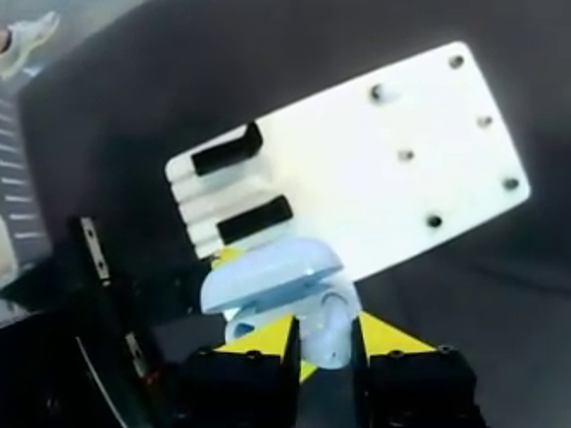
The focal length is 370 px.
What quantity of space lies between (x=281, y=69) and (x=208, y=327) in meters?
0.244

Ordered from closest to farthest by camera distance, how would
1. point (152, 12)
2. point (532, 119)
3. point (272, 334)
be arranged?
point (272, 334) < point (532, 119) < point (152, 12)

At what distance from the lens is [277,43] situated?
30.7 centimetres

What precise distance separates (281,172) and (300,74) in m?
0.089

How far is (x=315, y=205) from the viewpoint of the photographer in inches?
11.85

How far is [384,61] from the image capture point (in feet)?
0.962

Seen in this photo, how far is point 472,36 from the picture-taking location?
279mm

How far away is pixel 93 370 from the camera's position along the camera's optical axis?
0.141 meters

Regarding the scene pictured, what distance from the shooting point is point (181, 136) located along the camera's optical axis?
0.321 meters

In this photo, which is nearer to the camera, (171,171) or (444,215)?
(444,215)

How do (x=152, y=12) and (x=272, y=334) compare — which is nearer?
(x=272, y=334)

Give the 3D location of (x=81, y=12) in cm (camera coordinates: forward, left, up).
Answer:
(115.2, 87.1, 78.3)

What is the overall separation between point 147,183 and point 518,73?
368mm

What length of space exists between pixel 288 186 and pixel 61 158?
25.6 cm

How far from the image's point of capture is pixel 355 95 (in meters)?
0.294

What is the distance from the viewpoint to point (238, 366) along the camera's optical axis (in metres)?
0.095

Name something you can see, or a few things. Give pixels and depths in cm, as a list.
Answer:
- small pale earbud (325, 334): 12.6 cm

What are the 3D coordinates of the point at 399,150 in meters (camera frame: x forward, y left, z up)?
(0.288, -0.094, 0.053)
